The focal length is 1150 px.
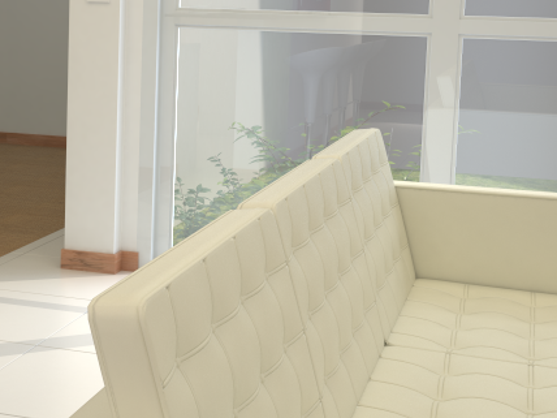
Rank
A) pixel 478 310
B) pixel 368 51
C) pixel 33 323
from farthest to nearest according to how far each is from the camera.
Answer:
pixel 368 51 > pixel 33 323 > pixel 478 310

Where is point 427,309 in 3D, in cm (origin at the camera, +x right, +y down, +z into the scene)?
(42, 28, 341)

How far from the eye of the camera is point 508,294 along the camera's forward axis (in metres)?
3.66

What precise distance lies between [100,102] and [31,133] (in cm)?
482

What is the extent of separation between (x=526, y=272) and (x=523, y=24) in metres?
1.69

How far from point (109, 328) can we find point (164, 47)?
13.3 ft

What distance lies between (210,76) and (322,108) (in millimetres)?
550

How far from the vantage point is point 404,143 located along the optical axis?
5.26 meters

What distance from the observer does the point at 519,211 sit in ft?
12.1

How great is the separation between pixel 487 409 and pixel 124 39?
3.24 meters

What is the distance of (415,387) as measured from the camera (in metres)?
2.74

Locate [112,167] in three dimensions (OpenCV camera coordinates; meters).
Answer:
(-0.78, -0.20, 5.41)

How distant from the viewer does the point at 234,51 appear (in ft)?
17.6

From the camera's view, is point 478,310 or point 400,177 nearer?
point 478,310

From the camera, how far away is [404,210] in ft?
12.4

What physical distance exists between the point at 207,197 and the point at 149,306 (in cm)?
400

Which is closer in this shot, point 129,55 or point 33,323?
point 33,323

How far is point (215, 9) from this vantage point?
5338 mm

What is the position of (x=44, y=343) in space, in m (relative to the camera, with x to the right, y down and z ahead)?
(-0.89, 0.51, 4.36)

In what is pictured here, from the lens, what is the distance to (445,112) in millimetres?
5189

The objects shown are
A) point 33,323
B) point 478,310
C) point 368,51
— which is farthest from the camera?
point 368,51

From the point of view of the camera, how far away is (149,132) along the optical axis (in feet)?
17.9
